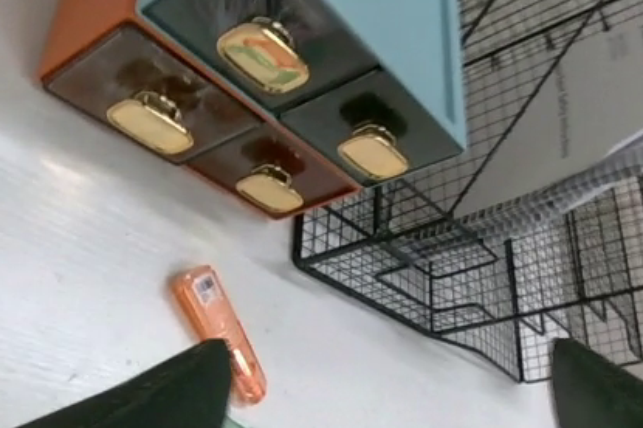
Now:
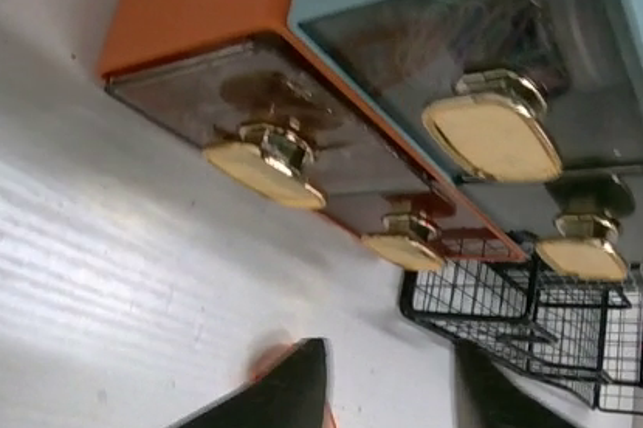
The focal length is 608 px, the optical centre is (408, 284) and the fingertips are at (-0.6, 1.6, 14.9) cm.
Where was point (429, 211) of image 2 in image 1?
[284, 165]
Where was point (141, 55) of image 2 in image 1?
[62, 57]
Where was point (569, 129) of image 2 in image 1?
[326, 62]
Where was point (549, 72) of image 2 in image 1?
[298, 26]
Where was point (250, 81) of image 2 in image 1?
[131, 64]
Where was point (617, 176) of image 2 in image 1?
[374, 92]
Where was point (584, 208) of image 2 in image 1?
[365, 123]
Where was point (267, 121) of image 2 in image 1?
[145, 89]
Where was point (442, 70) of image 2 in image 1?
[229, 27]
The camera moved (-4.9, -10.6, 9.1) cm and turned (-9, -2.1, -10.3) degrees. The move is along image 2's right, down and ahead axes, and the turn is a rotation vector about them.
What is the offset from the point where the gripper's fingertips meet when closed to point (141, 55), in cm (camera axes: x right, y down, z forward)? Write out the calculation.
In image 1: (62, 57)
Lens distortion: small
Corrected for the turn = (62, 57) rotated by (9, 2.1, 10.3) degrees = (121, -116)
Parallax in y = -116 − 55 = -171 px
Pixels from centre = -116 − 284 = -400 px
Depth = (focal length × move down − pixels from centre × move ahead) ÷ parallax = (608 × (-10.6) − (-400) × 9.1) ÷ (-171) = (-6444.8 − (-3640)) ÷ (-171) = -2804.8 ÷ (-171) = 16.4 cm
Right of the camera ≈ -7.3 cm
Down from the camera ≈ -6.3 cm
Offset = (right, down, depth) − fingertips = (-7.3, -6.3, 16.4) − (-0.6, 1.6, 14.9) = (-6.7, -7.9, 1.5) cm
Between the fingers? no
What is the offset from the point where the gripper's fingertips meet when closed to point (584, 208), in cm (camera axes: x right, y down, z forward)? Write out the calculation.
In image 1: (365, 123)
Lens distortion: small
Corrected for the turn = (365, 123) rotated by (9, 2.1, 10.3) degrees = (425, 13)
Parallax in y = 13 − 208 = -195 px
Pixels from centre = 13 − 284 = -271 px
Depth = (focal length × move down − pixels from centre × move ahead) ÷ parallax = (608 × (-10.6) − (-271) × 9.1) ÷ (-195) = (-6444.8 − (-2466.1)) ÷ (-195) = -3978.7 ÷ (-195) = 20.4 cm
Right of the camera = (x − centre x) × depth ÷ focal length = (584 − 408) × 20.4 ÷ 608 = 5.9 cm
Down from the camera = (y − centre y) × depth ÷ focal length = (208 − 284) × 20.4 ÷ 608 = -2.5 cm
Offset = (right, down, depth) − fingertips = (5.9, -2.5, 20.4) − (-0.6, 1.6, 14.9) = (6.5, -4.1, 5.5) cm
Between the fingers? no
